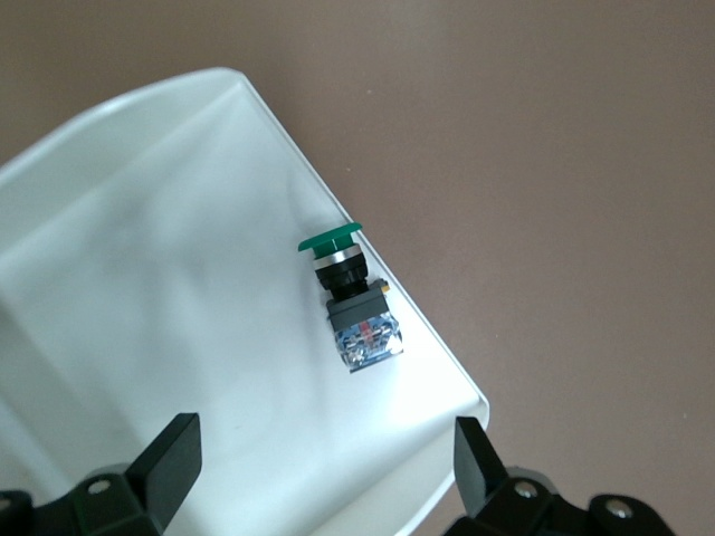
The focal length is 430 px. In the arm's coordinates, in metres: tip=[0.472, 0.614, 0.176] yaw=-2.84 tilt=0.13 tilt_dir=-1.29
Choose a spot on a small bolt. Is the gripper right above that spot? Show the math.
Small bolt: at (617, 507)
Spot straight below the gripper: (342, 359)
Error right in the image: about 0.068 m
Error up in the image: about 0.005 m (as if seen from straight overhead; perspective puts the point's pixel below the landing spot)
Image right, in the arm's axes = (cos(yaw), sin(yaw)) = (cos(-2.84), sin(-2.84)) = (-0.955, -0.297)
Image up, in the arm's axes = (-sin(yaw), cos(yaw)) = (0.297, -0.955)
Move = error right * image right + error up * image up = 0.068 * (-0.955, -0.297) + 0.005 * (0.297, -0.955) = (-0.063, -0.025) m
Target = tip + move = (0.472, 0.614) + (-0.063, -0.025) = (0.409, 0.589) m
Distance to move = sqrt((-0.063)^2 + (-0.025)^2) = 0.068 m
Lined up (within 0.02 m)? 0.068 >= 0.02, so no
